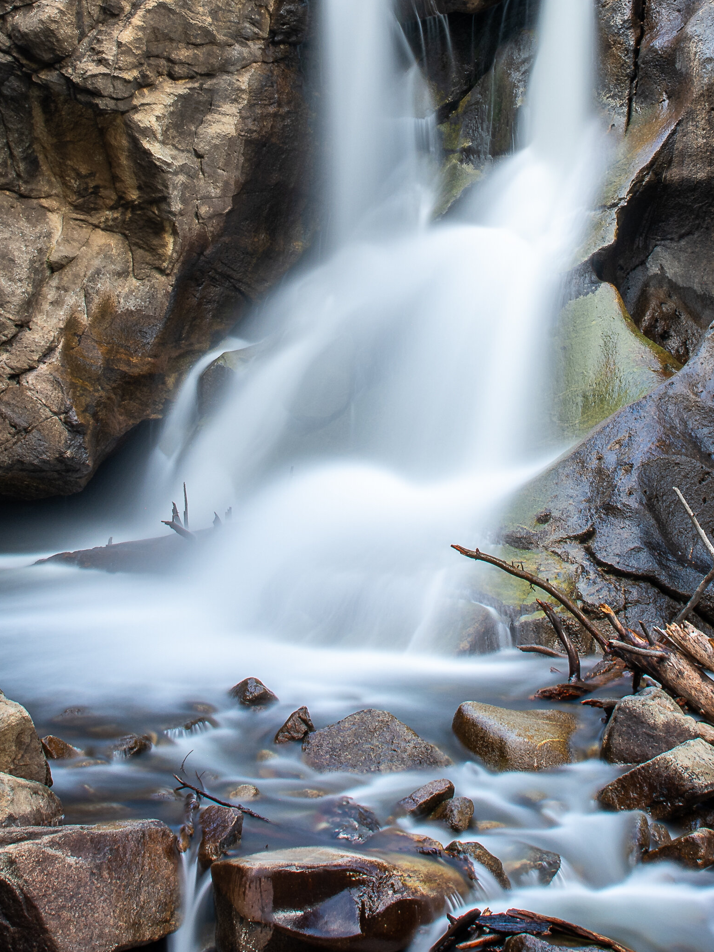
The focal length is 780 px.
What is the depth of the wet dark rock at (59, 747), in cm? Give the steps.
Edge pixels: (40, 739), (74, 758)
True size ≈ 18.0 cm
Apparent size = √((74 - 40)² + (758 - 739)²) = 39 px
Distance from the camera = focal length × true size / apparent size = 780 × 18.0 / 39 = 360.0 cm
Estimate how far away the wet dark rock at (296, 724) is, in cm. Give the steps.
Edge pixels: (275, 743), (310, 716)
True size ≈ 21.9 cm
Apparent size = √((310 - 275)² + (743 - 716)²) = 44 px
Distance from the camera = focal length × true size / apparent size = 780 × 21.9 / 44 = 388.2 cm
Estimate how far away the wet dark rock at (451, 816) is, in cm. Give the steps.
Edge pixels: (433, 809), (469, 826)
True size ≈ 15.4 cm
Apparent size = √((469 - 433)² + (826 - 809)²) = 40 px
Distance from the camera = focal length × true size / apparent size = 780 × 15.4 / 40 = 300.3 cm
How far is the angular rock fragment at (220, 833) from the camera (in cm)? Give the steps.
Edge pixels: (209, 805), (209, 867)
True size ≈ 22.6 cm
Apparent size = 867 - 805 = 62 px
Distance from the camera = focal length × true size / apparent size = 780 × 22.6 / 62 = 284.3 cm
